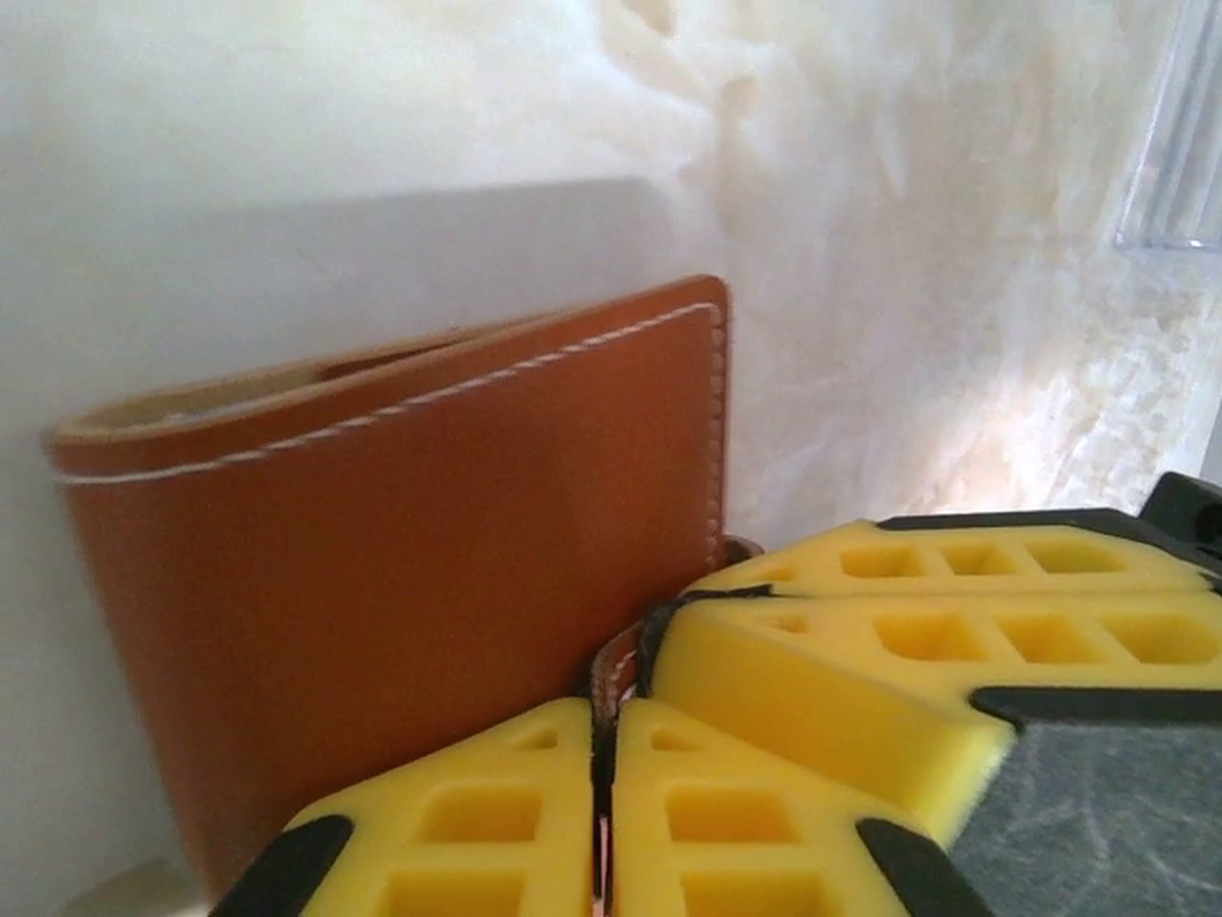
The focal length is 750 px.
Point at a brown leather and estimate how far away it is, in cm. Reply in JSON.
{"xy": [358, 558], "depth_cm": 6.7}
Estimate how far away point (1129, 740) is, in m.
0.064
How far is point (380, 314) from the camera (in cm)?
7.9
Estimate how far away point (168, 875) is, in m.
0.078
